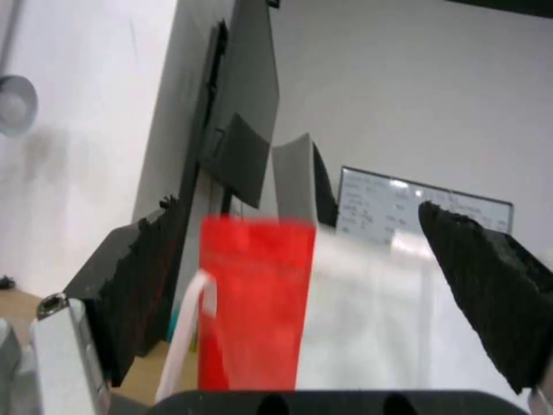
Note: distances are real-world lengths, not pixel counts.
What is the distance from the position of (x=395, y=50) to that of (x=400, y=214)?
1.266m

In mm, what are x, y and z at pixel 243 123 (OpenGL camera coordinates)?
(-135, 240, -1090)

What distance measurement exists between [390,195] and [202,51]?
2104 mm

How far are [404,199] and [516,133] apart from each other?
47.54 inches

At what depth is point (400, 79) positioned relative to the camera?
2.829 meters

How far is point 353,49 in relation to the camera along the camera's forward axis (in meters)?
2.851

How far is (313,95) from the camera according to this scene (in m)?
2.863

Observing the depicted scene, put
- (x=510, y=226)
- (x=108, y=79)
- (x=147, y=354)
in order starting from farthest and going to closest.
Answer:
1. (x=510, y=226)
2. (x=108, y=79)
3. (x=147, y=354)

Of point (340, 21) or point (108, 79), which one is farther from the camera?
point (340, 21)

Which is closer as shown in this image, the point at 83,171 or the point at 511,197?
the point at 83,171

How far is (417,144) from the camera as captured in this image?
278.9 cm

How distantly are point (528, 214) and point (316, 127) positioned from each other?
2.095 meters

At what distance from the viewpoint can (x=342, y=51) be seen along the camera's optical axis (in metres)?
2.856

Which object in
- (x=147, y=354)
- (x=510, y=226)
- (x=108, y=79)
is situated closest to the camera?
(x=147, y=354)

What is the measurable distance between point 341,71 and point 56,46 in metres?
2.467

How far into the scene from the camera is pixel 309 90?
2.865 meters

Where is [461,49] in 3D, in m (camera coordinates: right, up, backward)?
(1.841, 1.175, -2.774)

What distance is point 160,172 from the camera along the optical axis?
3.144ft

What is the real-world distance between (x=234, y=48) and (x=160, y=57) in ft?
0.787

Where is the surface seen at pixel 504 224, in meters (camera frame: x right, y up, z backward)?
(2.089, -0.132, -2.543)

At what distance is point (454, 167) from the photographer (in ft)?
8.978

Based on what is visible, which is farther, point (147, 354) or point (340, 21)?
point (340, 21)

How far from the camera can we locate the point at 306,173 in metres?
1.622
